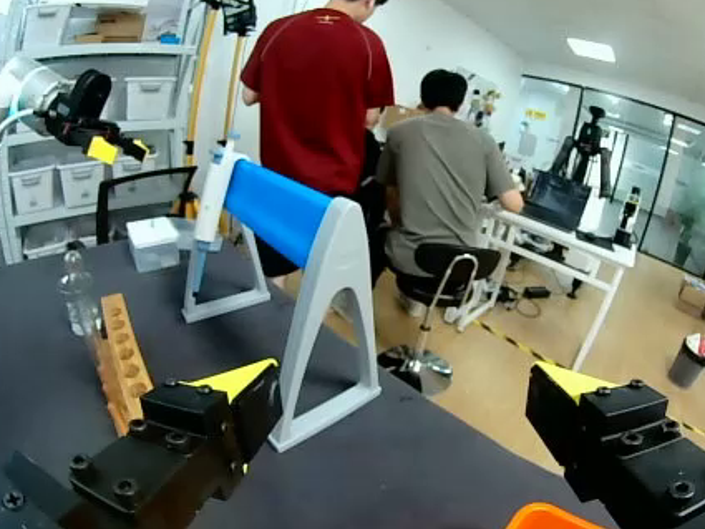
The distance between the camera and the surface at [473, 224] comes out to 1.32 m.
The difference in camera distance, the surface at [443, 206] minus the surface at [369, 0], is 0.36 m.
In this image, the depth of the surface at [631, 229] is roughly 1.25 m.
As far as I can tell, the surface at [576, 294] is 2.53 m from the camera.
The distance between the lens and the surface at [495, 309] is 2.22 m.
